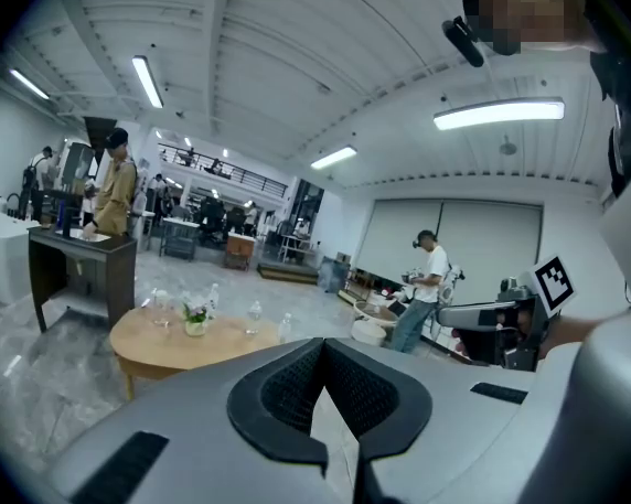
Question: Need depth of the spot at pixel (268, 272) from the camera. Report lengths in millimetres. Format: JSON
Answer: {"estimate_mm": 3727}

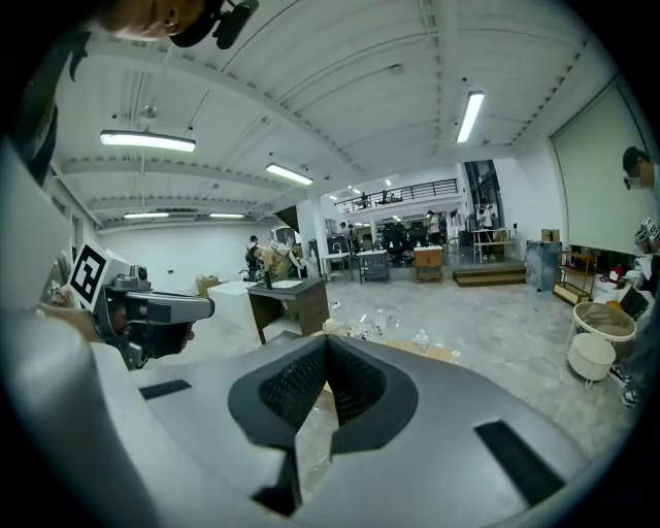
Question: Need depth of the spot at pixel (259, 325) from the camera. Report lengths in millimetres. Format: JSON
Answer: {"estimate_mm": 1721}

